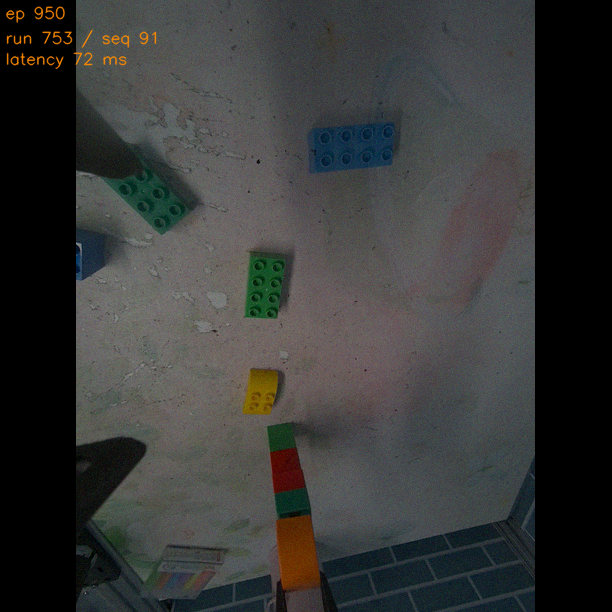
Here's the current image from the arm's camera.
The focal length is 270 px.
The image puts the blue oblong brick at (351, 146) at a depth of two hundred nineteen millimetres.
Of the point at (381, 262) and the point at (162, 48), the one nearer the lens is the point at (162, 48).
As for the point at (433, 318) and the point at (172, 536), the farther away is the point at (172, 536).
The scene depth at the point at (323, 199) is two hundred fifty-one millimetres.
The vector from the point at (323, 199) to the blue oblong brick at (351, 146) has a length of forty-eight millimetres.
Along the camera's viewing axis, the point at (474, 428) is four hundred forty-five millimetres out.
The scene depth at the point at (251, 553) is four hundred ninety-five millimetres.
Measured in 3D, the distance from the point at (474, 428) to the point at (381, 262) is three hundred forty-three millimetres.
